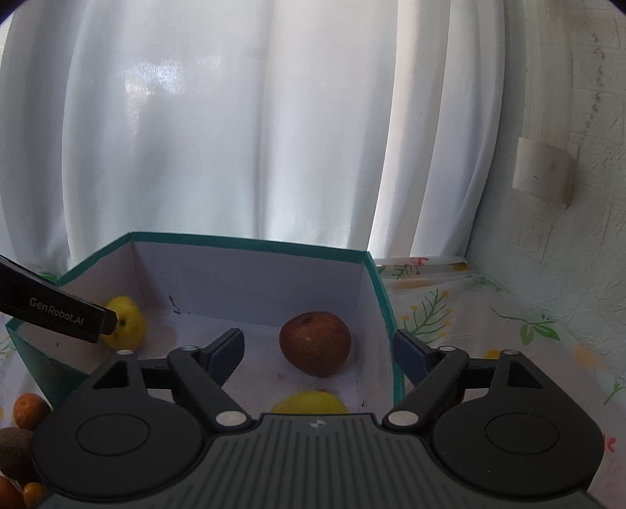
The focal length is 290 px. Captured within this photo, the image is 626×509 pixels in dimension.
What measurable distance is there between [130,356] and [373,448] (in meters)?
0.077

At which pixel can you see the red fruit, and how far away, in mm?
(315, 343), 254 mm

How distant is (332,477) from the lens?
40mm

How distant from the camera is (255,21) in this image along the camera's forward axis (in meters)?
0.274

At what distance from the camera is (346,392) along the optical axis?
0.840ft

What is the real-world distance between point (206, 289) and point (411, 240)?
14.10 inches

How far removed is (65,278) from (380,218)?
439 millimetres

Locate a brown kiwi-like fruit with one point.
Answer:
(15,450)

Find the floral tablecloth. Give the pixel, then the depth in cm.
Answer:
(469, 313), 38.3 cm

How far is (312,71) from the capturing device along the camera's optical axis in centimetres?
32.8

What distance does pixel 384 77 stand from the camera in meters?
0.344

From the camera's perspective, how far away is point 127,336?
23.7 centimetres

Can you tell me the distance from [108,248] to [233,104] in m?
0.235

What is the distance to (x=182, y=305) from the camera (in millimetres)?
338

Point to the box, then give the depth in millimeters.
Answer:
(250, 244), 302 millimeters

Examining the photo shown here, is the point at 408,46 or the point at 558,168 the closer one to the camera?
the point at 558,168

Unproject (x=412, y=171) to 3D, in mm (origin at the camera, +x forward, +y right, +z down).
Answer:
(428, 150, -145)

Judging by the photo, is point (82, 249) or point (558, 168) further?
point (82, 249)

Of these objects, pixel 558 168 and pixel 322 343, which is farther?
pixel 558 168

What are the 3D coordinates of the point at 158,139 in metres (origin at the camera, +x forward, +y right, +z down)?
(0.324, -0.213, -0.166)

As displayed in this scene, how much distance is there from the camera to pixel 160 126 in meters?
0.316
